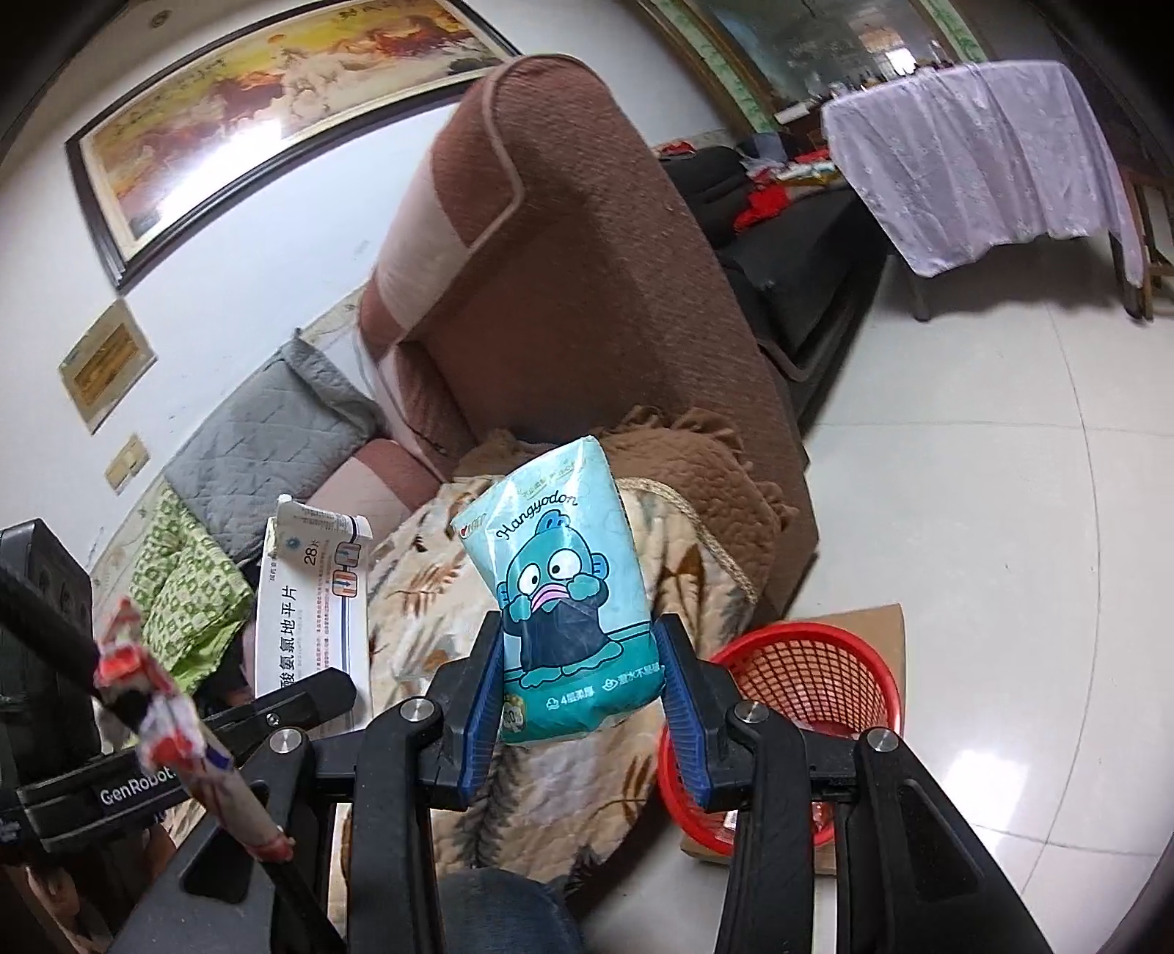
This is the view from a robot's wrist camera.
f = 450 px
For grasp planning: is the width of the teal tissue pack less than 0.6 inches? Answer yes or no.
No.
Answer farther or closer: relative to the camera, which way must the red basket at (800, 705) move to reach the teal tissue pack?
Closer.
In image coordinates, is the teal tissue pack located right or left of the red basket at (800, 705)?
Left.
